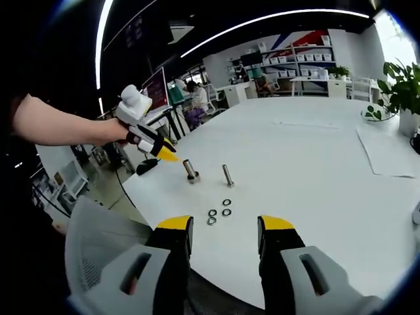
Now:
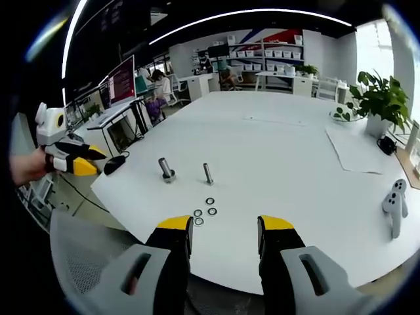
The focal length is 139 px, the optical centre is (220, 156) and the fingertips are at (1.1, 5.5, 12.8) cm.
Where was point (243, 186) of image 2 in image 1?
[262, 189]
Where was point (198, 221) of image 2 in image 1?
[211, 220]
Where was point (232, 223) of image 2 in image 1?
[244, 225]
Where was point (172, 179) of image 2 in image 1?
[196, 180]
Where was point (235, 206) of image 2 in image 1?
[250, 208]
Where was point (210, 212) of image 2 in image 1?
[225, 213]
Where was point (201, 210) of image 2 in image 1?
[216, 211]
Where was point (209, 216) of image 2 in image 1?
[222, 216]
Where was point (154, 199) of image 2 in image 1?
[176, 197]
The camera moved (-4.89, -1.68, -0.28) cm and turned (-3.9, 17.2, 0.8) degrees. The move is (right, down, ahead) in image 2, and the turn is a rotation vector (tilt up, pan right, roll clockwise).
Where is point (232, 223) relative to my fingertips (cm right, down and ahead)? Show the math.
Same point in image 1: (244, 225)
Lens distortion: small
With the camera's turn undone = (244, 225) rotated by (3.9, -17.2, -0.8) degrees = (203, 213)
Disparity in x = 203 - 232 = -29 px
Pixels from centre = 203 - 220 = -17 px
Depth = (focal length * move right - pixels from centre * move ahead) / disparity = (139 * (-4.89) - (-17) * (-0.28)) / (-29) = (-679.71 - 4.76) / (-29) = -684.47 / (-29) = 23.6 cm
Right of the camera ≈ 2.3 cm
Down from the camera ≈ 12.4 cm
From the fingertips = (right, down, depth) - fingertips = (2.3, 12.4, 23.6) - (1.1, 5.5, 12.8) = (1.2, 6.9, 10.8) cm
Between the fingers? no
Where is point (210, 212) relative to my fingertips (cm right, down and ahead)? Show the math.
Same point in image 1: (225, 213)
Lens distortion: small
With the camera's turn undone = (225, 213) rotated by (3.9, -17.2, -0.8) degrees = (184, 204)
Disparity in x = 184 - 210 = -26 px
Pixels from centre = 184 - 220 = -36 px
Depth = (focal length * move right - pixels from centre * move ahead) / disparity = (139 * (-4.89) - (-36) * (-0.28)) / (-26) = (-679.71 - 10.08) / (-26) = -689.79 / (-26) = 26.5 cm
Right of the camera ≈ -1.9 cm
Down from the camera ≈ 11.4 cm
From the fingertips = (right, down, depth) - fingertips = (-1.9, 11.4, 26.5) - (1.1, 5.5, 12.8) = (-3.0, 5.9, 13.7) cm
Between the fingers? no
